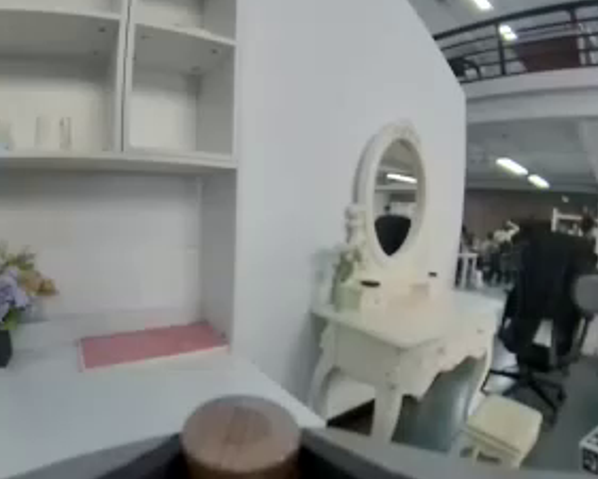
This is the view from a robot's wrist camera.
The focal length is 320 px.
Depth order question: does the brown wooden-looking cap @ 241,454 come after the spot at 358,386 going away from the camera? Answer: No.
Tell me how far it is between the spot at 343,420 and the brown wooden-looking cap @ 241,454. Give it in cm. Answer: Roughly 182.7 centimetres.
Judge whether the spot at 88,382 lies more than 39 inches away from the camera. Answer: No.
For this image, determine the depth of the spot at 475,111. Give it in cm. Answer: Roughly 374.2 centimetres.
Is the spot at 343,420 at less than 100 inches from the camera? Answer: Yes.
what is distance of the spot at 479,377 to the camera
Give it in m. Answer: Roughly 1.795 metres.
